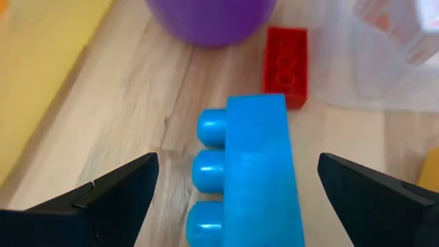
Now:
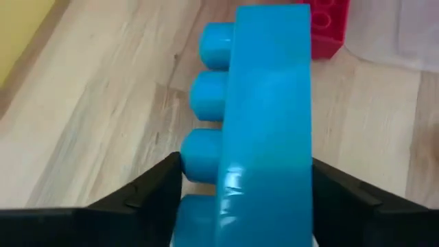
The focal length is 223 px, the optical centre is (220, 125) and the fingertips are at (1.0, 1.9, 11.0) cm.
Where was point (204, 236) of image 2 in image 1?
out of view
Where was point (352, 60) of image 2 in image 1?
[321, 106]
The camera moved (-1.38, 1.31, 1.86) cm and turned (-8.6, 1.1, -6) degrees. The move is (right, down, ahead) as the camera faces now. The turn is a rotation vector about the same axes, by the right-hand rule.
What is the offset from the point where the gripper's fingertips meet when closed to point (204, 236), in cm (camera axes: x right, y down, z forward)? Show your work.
Same point in image 1: out of view, so can't triangulate
Estimated depth: about 9.1 cm
Right of the camera = (x - centre x) * depth / focal length = (204 - 220) * 9.1 / 223 = -0.7 cm
Down from the camera = (y - centre y) * depth / focal length = (236 - 125) * 9.1 / 223 = 4.5 cm
From the fingertips = (right, down, depth) - fingertips = (-0.7, 4.5, 9.1) - (1.0, 1.9, 11.0) = (-1.7, 2.6, -1.9) cm
If I closed now, would that point be between the fingertips? no
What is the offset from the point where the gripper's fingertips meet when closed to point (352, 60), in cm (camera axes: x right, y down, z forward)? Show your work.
Same point in image 1: (321, 106)
Lens distortion: small
Without the rotation = (321, 106) rotated by (8.6, -1.1, 6) degrees = (321, 83)
Disparity in x = 321 - 352 = -31 px
Pixels from centre = 321 - 220 = 101 px
Depth = (focal length * move right - pixels from centre * move ahead) / disparity = (223 * (-1.38) - 101 * 1.86) / (-31) = (-307.74 - 187.86) / (-31) = -495.6 / (-31) = 16.0 cm
Right of the camera = (x - centre x) * depth / focal length = (352 - 220) * 16.0 / 223 = 9.5 cm
Down from the camera = (y - centre y) * depth / focal length = (60 - 125) * 16.0 / 223 = -4.7 cm
From the fingertips = (right, down, depth) - fingertips = (9.5, -4.7, 16.0) - (1.0, 1.9, 11.0) = (8.5, -6.6, 5.0) cm
If I closed now, would that point be between the fingertips? no
